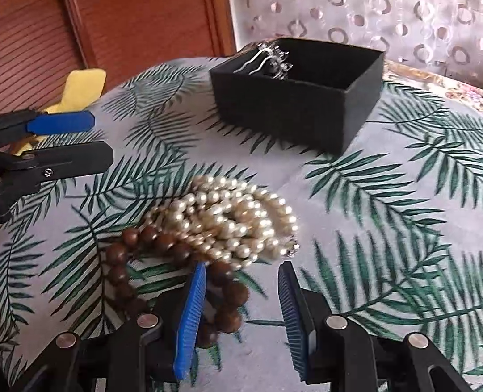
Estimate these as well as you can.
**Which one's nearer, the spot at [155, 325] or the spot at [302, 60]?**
the spot at [155, 325]

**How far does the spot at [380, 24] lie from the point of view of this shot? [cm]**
around 150 cm

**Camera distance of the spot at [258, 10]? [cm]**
around 190 cm

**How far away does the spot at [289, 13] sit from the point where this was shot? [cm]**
around 179 cm

